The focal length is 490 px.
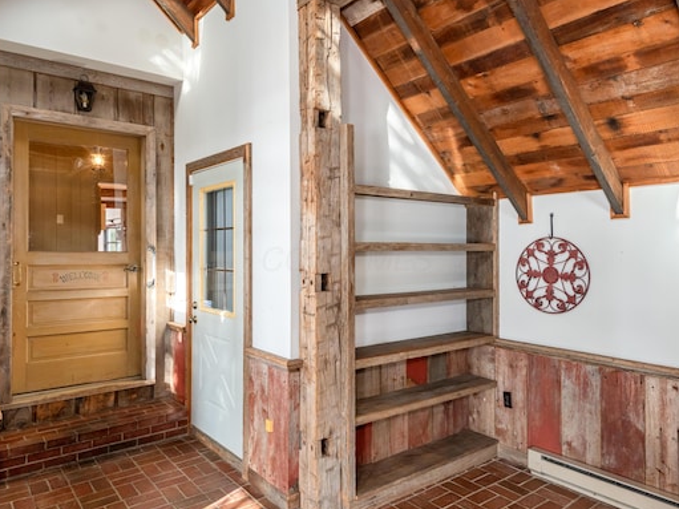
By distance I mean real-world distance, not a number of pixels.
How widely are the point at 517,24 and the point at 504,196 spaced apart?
52.5 inches

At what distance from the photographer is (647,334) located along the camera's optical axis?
2818 millimetres

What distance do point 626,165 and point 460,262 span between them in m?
1.33

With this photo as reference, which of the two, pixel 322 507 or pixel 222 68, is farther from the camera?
pixel 222 68

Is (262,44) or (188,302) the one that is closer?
(262,44)

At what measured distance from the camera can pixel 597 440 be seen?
3.00 meters

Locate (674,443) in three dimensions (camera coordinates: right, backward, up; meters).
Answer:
(1.84, -2.68, -1.04)

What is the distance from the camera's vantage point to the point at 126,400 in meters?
4.06

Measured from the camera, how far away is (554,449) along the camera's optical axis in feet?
10.5

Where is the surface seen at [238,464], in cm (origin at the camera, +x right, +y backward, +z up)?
(-67, -329, -140)

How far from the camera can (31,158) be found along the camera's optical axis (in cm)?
378

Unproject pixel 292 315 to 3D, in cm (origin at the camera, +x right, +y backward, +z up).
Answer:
(-26, -280, -35)

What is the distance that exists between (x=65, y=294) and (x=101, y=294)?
10.2 inches

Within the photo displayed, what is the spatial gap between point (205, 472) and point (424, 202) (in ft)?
7.80

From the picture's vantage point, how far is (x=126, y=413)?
3830mm

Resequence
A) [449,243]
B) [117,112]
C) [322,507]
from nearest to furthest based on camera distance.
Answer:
[322,507]
[449,243]
[117,112]

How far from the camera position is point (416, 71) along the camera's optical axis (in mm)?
3110

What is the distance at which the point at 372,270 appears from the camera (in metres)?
3.28

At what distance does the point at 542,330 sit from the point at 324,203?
5.83 ft

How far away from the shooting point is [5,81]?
3560 millimetres

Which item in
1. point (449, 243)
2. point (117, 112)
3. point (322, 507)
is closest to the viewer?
point (322, 507)

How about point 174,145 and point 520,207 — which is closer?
point 520,207

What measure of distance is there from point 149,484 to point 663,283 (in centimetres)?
331
